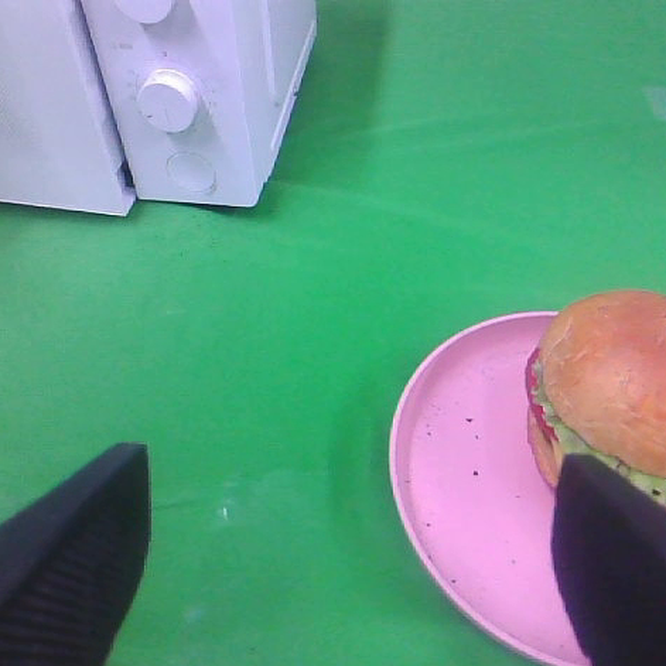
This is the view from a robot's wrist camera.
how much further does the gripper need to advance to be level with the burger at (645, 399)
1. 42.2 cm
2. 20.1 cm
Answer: 2
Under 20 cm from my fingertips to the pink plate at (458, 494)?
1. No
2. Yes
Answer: 1
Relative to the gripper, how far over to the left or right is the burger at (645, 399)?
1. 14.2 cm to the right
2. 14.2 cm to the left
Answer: 1
